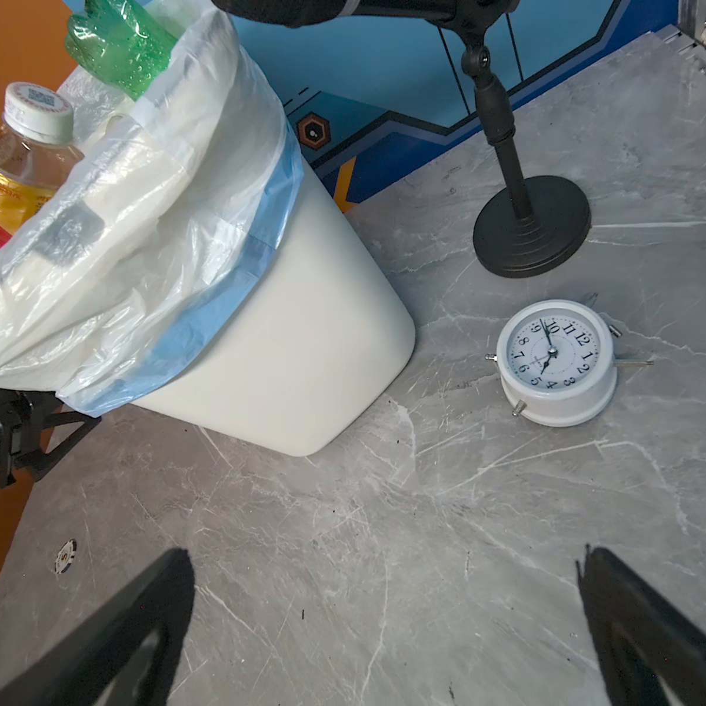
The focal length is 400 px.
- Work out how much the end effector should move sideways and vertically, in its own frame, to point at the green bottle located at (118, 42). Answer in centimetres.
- The sideways and vertical offset from the gripper's axis to the green bottle located at (118, 42) is 18.1 cm to the left and 13.8 cm up.
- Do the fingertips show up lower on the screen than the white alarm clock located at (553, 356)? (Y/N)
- Y.
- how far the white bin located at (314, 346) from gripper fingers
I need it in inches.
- Around 8.8 in to the white bin located at (314, 346).
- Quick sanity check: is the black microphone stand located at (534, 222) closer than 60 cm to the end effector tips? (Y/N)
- Y
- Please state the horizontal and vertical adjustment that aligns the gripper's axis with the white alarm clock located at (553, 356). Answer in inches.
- In gripper coordinates, pointing the fingers straight at the white alarm clock located at (553, 356) calls for a shift of 5.1 in to the right and 2.2 in down.
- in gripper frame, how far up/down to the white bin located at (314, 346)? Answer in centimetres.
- In the tool frame, the vertical correction needed to align with the white bin located at (314, 346) is 5.3 cm down.
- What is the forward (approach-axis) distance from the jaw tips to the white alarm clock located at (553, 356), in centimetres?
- 19.9 cm in the pointing direction.
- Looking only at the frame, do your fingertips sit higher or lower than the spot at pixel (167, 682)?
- In the frame, the fingertips appear higher than the spot at pixel (167, 682).
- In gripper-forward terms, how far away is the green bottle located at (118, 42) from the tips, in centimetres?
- I'd say 27.3 cm.
